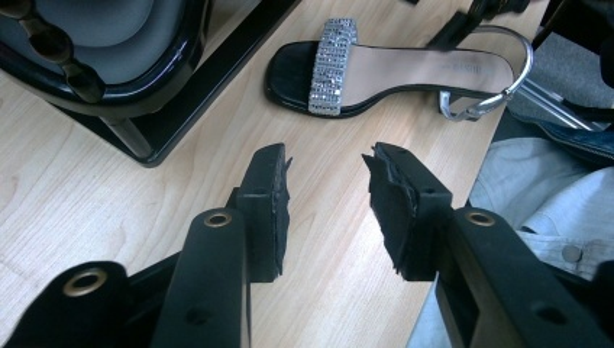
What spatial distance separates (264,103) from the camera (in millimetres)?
314

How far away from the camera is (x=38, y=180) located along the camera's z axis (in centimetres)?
26.2

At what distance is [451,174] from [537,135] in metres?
0.195

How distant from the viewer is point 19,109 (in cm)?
27.8

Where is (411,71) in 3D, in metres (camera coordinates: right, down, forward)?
(0.106, -0.101, 0.311)

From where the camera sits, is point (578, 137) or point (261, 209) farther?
point (578, 137)

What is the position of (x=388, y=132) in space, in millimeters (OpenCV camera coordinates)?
(86, -42, 324)

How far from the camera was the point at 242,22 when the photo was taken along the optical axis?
0.334 meters

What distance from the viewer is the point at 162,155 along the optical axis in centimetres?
27.8

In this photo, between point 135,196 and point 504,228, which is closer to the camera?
point 504,228

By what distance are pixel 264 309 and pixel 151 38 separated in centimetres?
21.7

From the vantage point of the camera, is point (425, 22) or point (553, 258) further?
point (425, 22)

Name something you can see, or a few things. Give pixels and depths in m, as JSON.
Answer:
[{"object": "sandal", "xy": [406, 68], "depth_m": 0.314}]

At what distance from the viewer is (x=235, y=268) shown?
0.061 meters

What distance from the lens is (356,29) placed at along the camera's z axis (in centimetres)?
32.8

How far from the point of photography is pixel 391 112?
0.333 metres

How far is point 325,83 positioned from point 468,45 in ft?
0.703

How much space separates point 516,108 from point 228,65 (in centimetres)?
118.5
